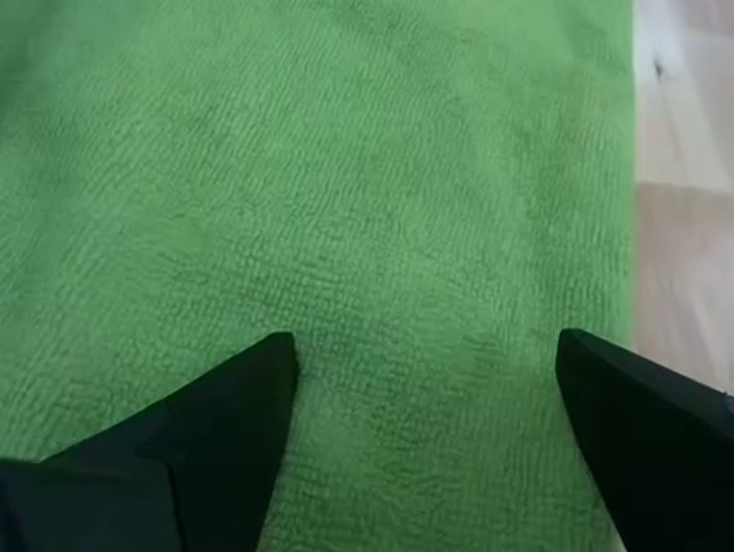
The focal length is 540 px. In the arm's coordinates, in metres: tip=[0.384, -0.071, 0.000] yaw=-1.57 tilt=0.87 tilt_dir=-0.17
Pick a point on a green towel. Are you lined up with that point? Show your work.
Green towel: at (191, 155)
Spot straight below the gripper: (421, 357)
Error right in the picture ≈ -0.053 m
Error up in the picture ≈ 0.045 m
Picture right, in the arm's axes = (cos(yaw), sin(yaw)) = (cos(-1.57), sin(-1.57)) = (0.001, -1.000)
Picture up, in the arm's axes = (-sin(yaw), cos(yaw)) = (1.000, 0.001)
Move = error right * picture right + error up * picture up = -0.053 * (0.001, -1.000) + 0.045 * (1.000, 0.001) = (0.045, 0.053) m
Goal = tip + move = (0.384, -0.071) + (0.045, 0.053) = (0.429, -0.018) m
Distance to move = sqrt(0.045^2 + 0.053^2) = 0.070 m
Lined up (within 0.02 m)? 0.070 >= 0.02, so no
